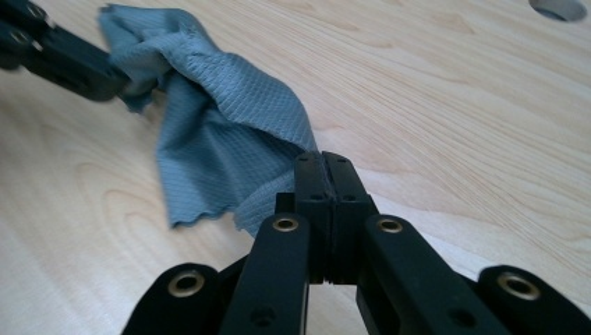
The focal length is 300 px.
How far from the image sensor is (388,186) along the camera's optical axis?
0.183 metres

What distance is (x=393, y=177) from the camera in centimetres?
18.6

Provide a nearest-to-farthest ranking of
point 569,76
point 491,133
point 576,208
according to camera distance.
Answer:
1. point 576,208
2. point 491,133
3. point 569,76

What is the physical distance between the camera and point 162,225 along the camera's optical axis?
169mm

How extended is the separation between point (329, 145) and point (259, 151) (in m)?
0.052

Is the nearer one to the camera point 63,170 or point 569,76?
point 63,170

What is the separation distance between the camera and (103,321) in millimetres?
144

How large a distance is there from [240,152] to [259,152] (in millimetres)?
12

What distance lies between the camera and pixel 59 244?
0.162m

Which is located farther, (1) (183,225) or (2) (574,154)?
(2) (574,154)

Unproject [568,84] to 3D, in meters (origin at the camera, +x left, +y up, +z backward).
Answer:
(-0.208, 0.063, -0.229)

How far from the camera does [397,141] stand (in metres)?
0.200

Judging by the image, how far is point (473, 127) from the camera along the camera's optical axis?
0.206 meters

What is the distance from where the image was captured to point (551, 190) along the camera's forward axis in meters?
0.183

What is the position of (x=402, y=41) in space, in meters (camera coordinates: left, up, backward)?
(-0.089, 0.105, -0.252)

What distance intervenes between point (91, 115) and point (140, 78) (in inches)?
2.26

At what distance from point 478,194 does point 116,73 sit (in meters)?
0.219
